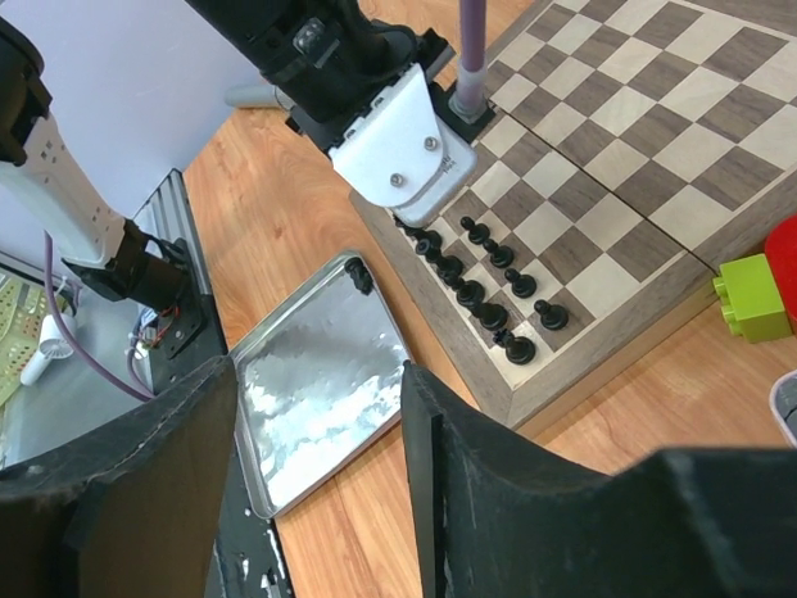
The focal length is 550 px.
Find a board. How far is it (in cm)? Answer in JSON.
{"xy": [685, 122], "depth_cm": 32.2}
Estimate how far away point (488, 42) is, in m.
0.52
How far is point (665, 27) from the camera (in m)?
0.36
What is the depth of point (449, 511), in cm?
8.0
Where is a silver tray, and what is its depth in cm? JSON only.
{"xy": [318, 358], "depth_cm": 48.5}
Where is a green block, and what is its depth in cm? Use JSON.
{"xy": [754, 311], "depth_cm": 25.5}
